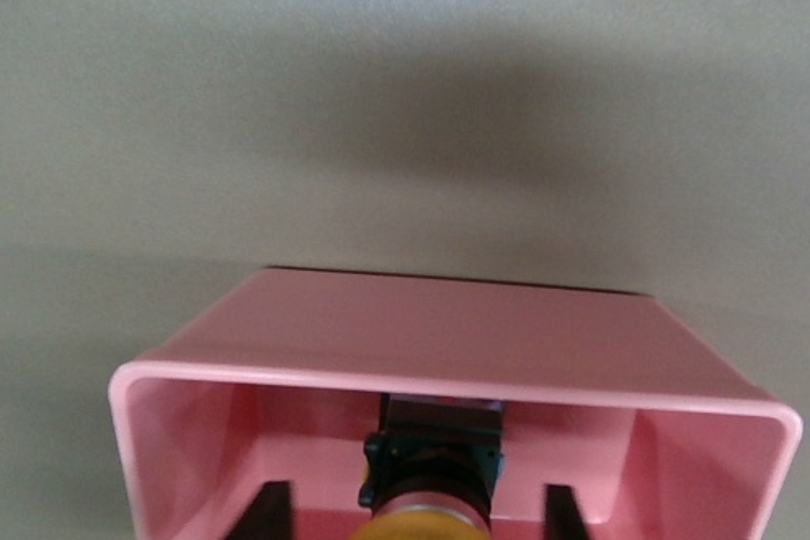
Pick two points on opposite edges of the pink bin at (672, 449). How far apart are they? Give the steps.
True size ≈ 14.2 cm
Edge pixels: (124, 471), (784, 471)
Size in the image = 784 − 124 = 660 px
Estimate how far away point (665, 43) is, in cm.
16.9
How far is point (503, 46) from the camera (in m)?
0.168
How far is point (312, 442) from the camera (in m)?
0.215
